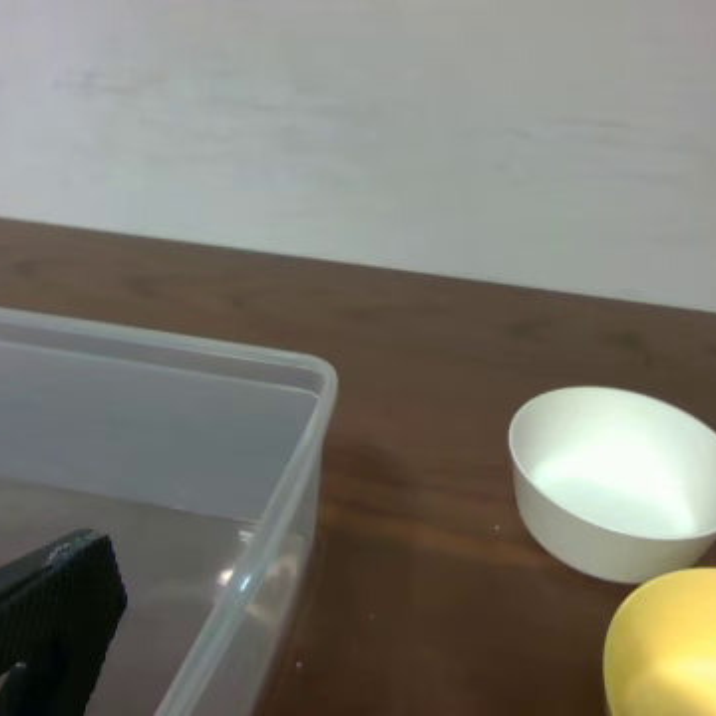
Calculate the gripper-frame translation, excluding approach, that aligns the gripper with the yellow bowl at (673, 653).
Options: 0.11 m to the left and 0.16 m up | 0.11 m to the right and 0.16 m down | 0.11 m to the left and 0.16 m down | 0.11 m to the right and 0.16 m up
0.11 m to the right and 0.16 m down

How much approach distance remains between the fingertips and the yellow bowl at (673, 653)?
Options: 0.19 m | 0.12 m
0.12 m

